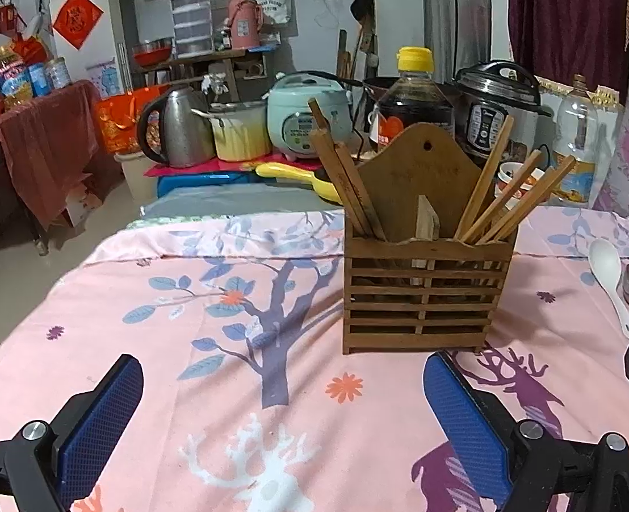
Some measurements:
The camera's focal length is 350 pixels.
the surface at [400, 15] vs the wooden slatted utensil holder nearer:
the wooden slatted utensil holder
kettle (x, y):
[175, 128]
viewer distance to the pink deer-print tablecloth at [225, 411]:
10.0 inches
